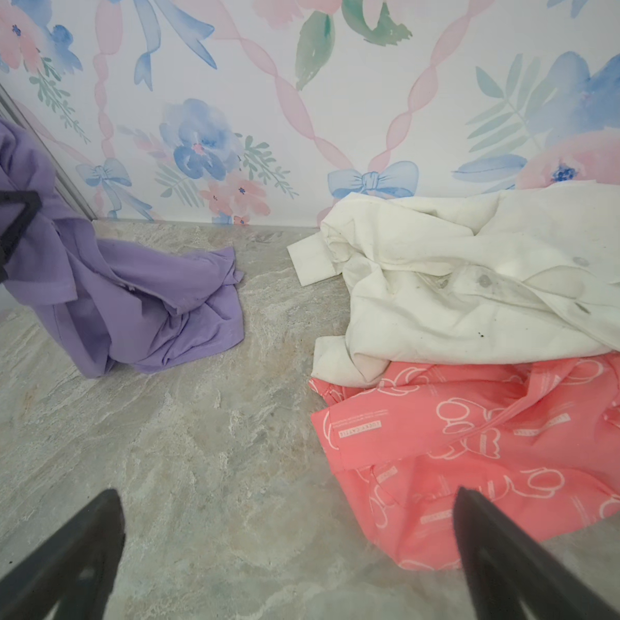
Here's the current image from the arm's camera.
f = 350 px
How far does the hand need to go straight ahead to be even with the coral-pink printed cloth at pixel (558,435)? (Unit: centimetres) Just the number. 13.5
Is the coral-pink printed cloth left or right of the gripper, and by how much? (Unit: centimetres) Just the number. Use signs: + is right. 20.8
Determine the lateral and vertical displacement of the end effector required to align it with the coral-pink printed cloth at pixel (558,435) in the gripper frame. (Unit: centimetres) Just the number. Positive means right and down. 20.8, 11.7
